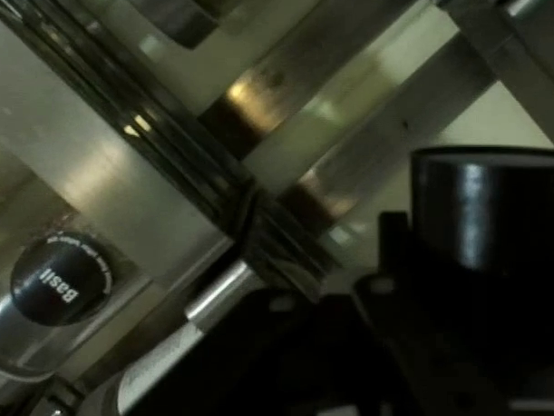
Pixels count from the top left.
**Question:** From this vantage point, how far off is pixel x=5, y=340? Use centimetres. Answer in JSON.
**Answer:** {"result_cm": 23.4}

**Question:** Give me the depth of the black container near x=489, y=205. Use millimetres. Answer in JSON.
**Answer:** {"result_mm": 124}

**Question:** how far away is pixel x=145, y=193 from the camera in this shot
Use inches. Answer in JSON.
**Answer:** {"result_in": 7.9}

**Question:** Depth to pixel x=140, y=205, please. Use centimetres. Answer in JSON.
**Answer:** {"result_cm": 20.2}

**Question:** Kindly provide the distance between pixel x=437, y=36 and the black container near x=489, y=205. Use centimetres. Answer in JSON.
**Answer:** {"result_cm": 15.7}

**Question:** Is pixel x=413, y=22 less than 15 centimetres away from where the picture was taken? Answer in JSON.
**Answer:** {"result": false}

